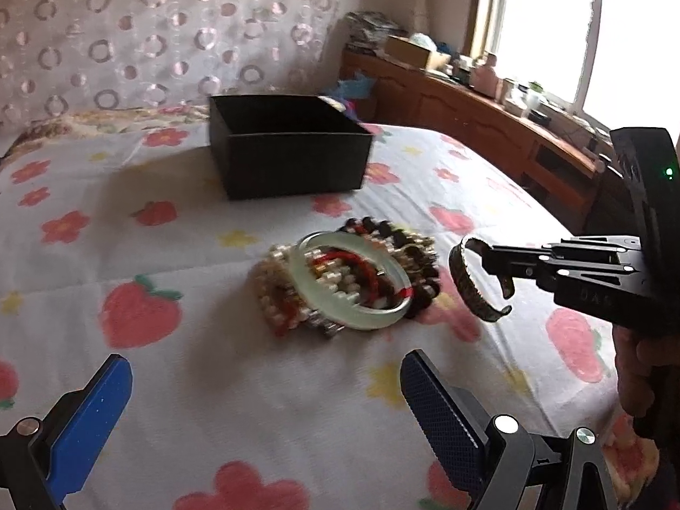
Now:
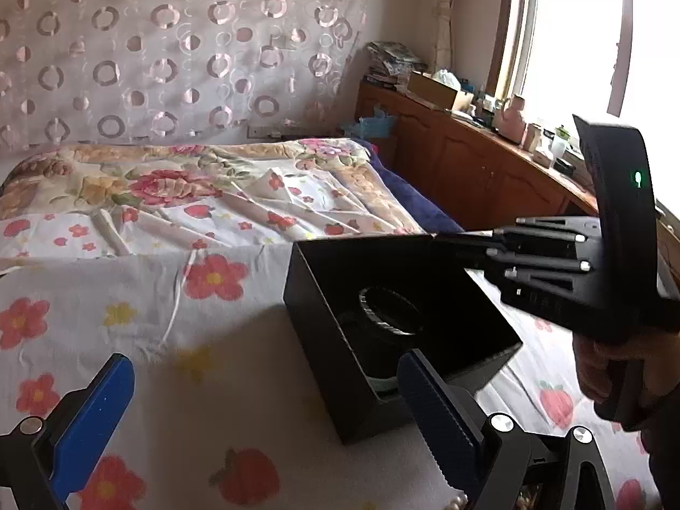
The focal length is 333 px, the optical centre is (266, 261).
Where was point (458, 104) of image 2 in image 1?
[432, 64]
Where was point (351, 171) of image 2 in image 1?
hidden
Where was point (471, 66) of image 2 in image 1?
[448, 30]
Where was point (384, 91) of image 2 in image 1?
[364, 57]
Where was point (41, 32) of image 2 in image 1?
[39, 17]
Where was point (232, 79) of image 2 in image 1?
[218, 51]
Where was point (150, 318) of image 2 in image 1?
[118, 156]
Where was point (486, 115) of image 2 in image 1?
[463, 74]
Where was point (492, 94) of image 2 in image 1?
[467, 54]
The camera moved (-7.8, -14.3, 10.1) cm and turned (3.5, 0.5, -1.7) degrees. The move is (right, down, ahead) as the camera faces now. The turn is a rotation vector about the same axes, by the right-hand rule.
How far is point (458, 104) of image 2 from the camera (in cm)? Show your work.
In image 1: (432, 64)
Lens distortion: too large to triangulate
Depth by eye ≈ 138.8 cm
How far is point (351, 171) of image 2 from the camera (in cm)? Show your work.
In image 1: hidden, so can't triangulate
Depth by eye ≈ 114.6 cm
